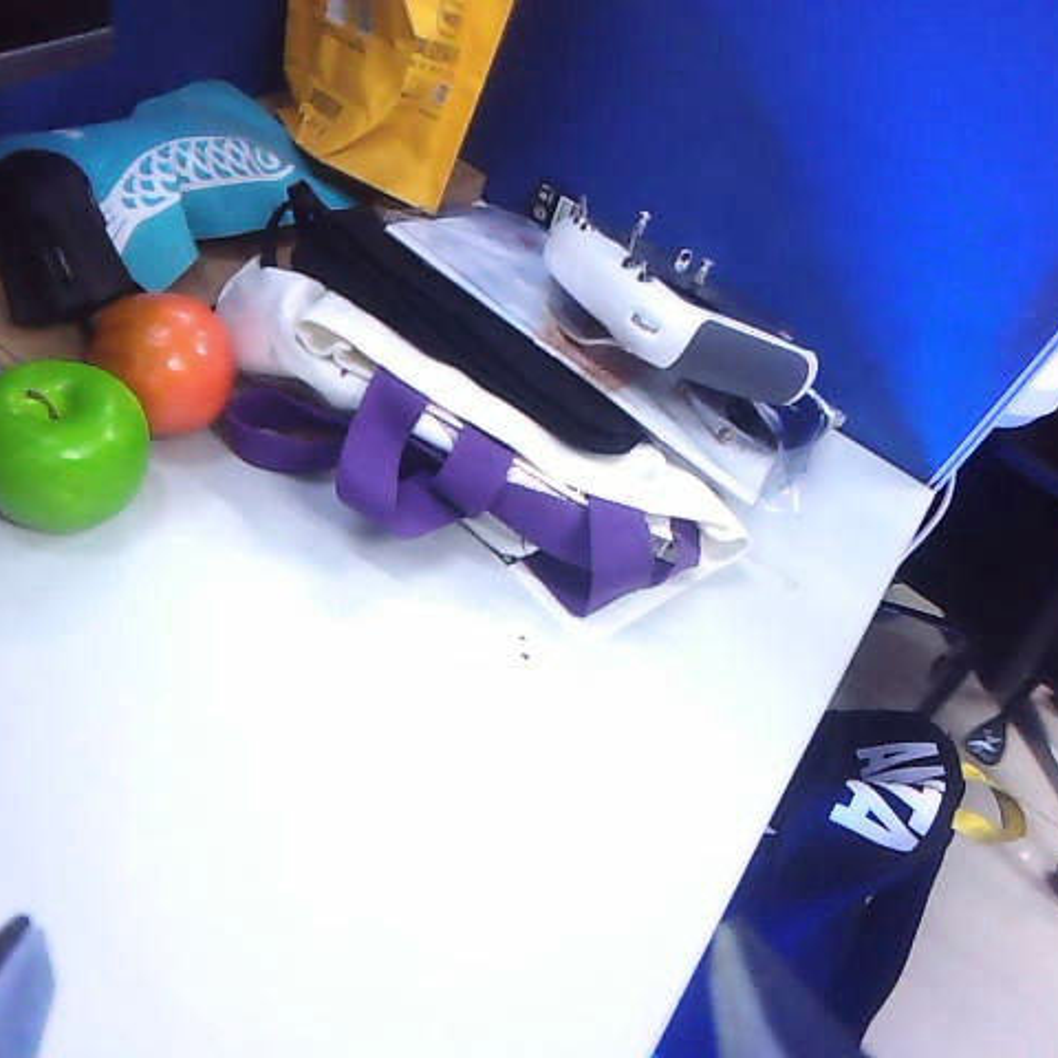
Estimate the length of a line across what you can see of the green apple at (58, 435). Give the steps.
Real size ≈ 8.1 cm
Edges: (58, 360), (58, 532)
Size in the image = 532 - 360 = 172 px
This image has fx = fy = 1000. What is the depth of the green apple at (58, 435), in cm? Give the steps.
Depth = focal length × real size / size in the image = 1000 × 8.1 / 172 = 47.1 cm
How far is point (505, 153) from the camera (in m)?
0.788
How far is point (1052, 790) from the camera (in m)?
1.586
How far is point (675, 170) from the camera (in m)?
0.723
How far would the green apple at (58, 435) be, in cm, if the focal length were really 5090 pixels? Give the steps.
Depth = focal length × real size / size in the image = 5090 × 8.1 / 172 = 239.7 cm
